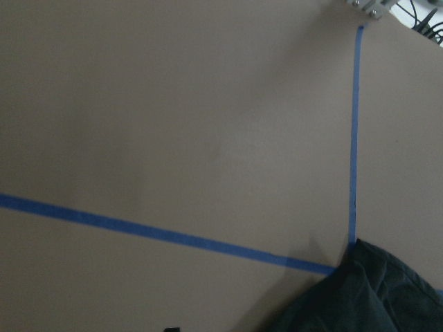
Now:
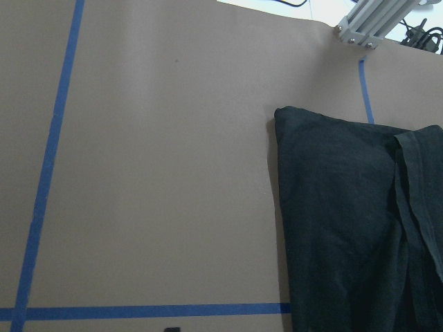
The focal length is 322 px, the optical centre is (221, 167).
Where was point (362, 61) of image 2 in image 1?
[362, 27]
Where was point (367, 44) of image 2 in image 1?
[371, 11]
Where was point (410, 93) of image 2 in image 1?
[403, 74]
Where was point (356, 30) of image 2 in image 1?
out of view
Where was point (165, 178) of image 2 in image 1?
[113, 80]
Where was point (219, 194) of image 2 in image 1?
[172, 115]
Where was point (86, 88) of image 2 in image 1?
out of view
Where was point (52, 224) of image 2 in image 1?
out of view
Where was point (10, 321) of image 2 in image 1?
out of view
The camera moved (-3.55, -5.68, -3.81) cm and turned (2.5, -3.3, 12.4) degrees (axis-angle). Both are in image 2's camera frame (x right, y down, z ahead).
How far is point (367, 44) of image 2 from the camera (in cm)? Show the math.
Same point in image 1: (371, 11)
Lens distortion: small
With the camera's turn undone = (371, 11) rotated by (-2.5, 3.3, -12.4) degrees = (354, -6)
Parallax in y = -6 − 44 = -50 px
Pixels from centre = -6 − 167 = -173 px
Depth = (focal length × move down − pixels from centre × move ahead) ÷ parallax = (322 × (-5.68) − (-173) × (-3.81)) ÷ (-50) = (-1828.96 − 659.13) ÷ (-50) = -2488.09 ÷ (-50) = 49.8 cm
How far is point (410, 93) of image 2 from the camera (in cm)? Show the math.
Same point in image 1: (403, 74)
Lens distortion: small
With the camera's turn undone = (403, 74) rotated by (-2.5, 3.3, -12.4) degrees = (402, 47)
Parallax in y = 47 − 93 = -46 px
Pixels from centre = 47 − 167 = -120 px
Depth = (focal length × move down − pixels from centre × move ahead) ÷ parallax = (322 × (-5.68) − (-120) × (-3.81)) ÷ (-46) = (-1828.96 − 457.2) ÷ (-46) = -2286.16 ÷ (-46) = 49.7 cm
